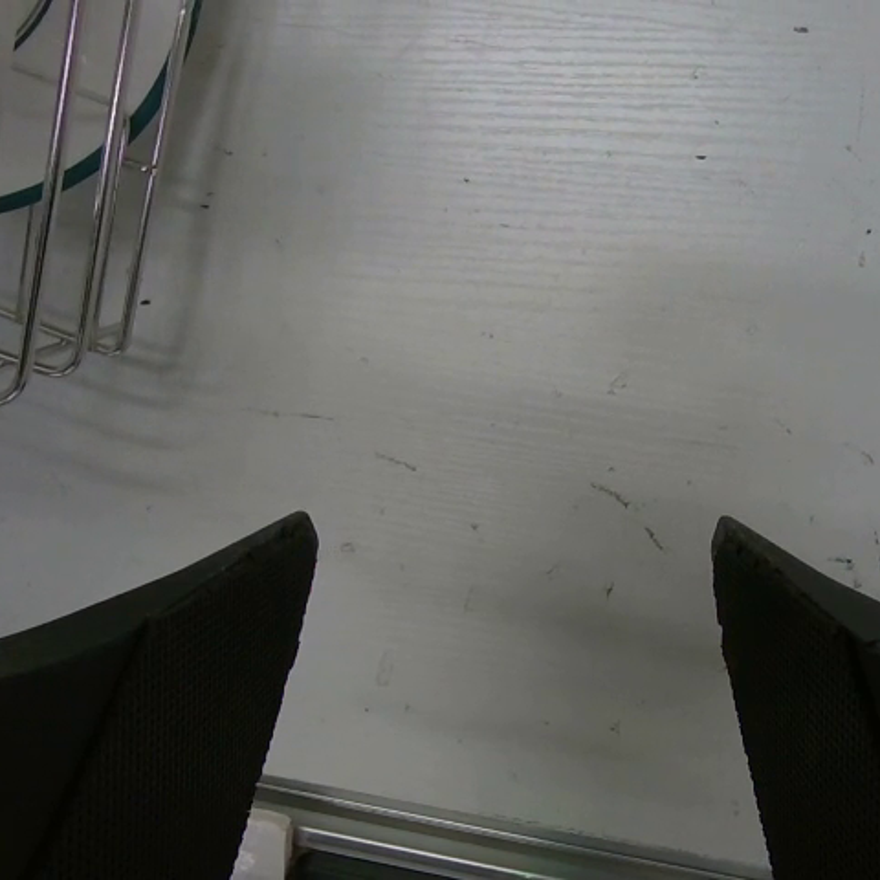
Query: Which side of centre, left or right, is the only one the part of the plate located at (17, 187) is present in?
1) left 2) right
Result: 1
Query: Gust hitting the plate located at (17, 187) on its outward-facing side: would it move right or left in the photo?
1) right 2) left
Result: 1
